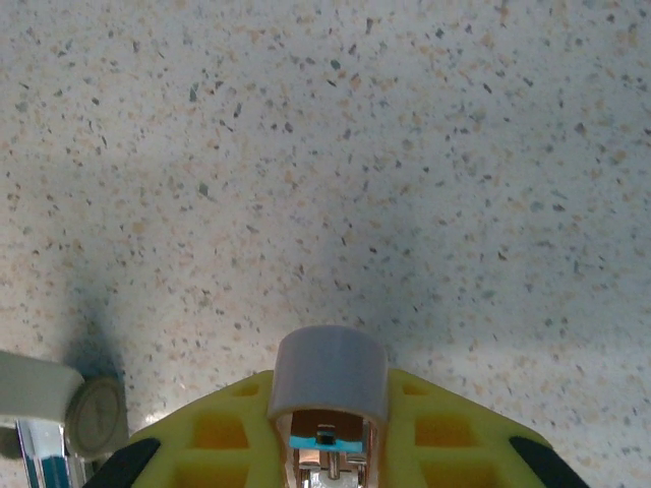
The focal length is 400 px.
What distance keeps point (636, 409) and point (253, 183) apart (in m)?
0.14

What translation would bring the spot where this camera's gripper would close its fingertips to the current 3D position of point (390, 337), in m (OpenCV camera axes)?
(0.019, -0.005, 0.038)

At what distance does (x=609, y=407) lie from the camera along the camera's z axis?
125 mm

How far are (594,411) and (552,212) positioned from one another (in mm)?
65

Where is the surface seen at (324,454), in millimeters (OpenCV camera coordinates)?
(0, 38, 72)

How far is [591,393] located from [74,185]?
7.32 inches

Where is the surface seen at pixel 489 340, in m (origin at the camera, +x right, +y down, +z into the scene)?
(0.052, 0.030, 0.127)

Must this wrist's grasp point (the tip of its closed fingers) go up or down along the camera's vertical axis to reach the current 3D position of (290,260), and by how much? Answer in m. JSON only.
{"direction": "up", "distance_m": 0.030}

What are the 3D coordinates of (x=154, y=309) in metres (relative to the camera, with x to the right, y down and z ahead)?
(-0.060, 0.021, 0.138)

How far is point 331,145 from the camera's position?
12.8 centimetres

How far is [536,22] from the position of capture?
119 mm

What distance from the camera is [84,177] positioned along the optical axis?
137mm

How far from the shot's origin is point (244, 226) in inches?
5.23

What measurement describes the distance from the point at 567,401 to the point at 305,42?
0.466ft

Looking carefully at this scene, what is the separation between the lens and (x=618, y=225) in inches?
4.75

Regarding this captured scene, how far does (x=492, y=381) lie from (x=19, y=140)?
181 mm

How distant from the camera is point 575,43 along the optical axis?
0.388 feet

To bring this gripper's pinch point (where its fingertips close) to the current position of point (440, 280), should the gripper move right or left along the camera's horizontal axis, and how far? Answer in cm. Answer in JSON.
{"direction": "right", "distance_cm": 3.5}

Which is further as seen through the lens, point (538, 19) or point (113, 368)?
point (113, 368)

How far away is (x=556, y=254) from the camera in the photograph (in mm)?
123

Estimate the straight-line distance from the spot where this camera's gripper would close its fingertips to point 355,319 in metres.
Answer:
0.04

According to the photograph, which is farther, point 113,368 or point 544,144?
point 113,368

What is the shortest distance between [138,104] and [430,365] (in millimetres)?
131

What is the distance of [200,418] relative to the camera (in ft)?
0.23

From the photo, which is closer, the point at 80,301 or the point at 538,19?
the point at 538,19
